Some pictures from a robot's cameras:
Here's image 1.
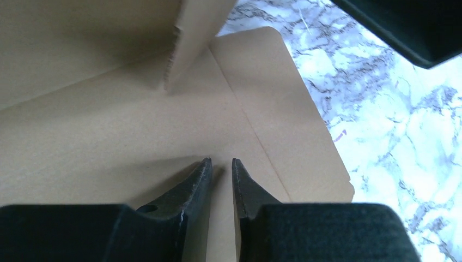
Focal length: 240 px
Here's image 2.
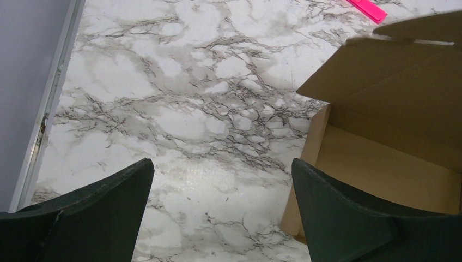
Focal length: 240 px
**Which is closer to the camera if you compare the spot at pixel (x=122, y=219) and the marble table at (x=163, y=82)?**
spot at pixel (x=122, y=219)

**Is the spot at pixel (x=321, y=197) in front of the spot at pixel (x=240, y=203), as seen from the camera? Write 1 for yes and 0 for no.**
1

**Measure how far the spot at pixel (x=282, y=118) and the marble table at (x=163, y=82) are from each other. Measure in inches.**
7.9

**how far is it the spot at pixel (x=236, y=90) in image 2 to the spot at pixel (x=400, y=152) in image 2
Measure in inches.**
10.8

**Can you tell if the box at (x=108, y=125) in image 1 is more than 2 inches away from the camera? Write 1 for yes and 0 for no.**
1

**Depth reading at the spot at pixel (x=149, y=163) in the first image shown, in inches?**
5.4

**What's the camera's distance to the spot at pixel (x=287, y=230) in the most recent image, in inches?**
12.4

